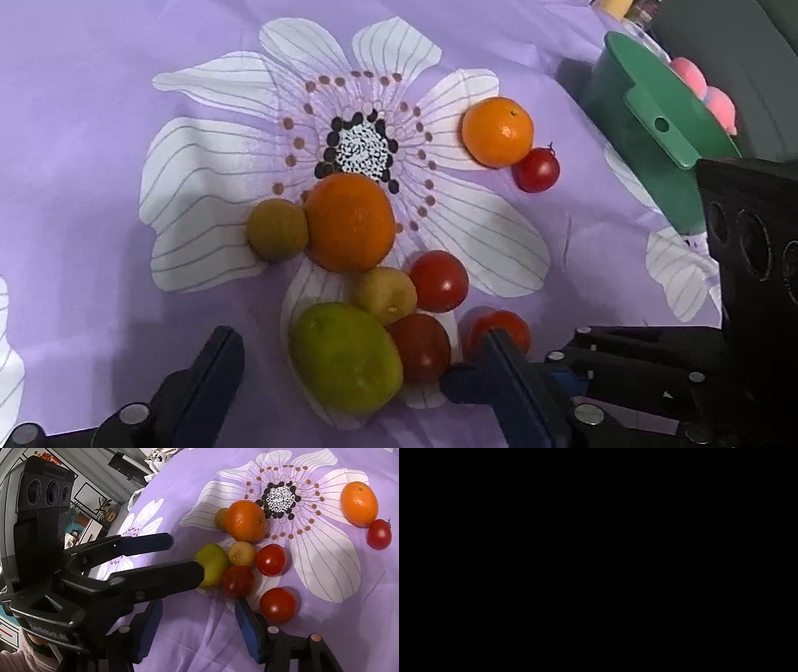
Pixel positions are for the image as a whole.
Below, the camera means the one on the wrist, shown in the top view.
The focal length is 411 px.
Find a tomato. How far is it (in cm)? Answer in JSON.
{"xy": [536, 171], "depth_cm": 24.6}
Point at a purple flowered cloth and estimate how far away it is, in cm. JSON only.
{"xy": [98, 115], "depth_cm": 17.8}
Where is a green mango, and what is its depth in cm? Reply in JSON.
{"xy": [344, 359], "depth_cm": 13.7}
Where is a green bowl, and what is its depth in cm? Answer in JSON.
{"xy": [650, 128], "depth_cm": 22.2}
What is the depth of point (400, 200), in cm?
22.1
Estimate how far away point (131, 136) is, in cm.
16.5
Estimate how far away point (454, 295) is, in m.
0.177
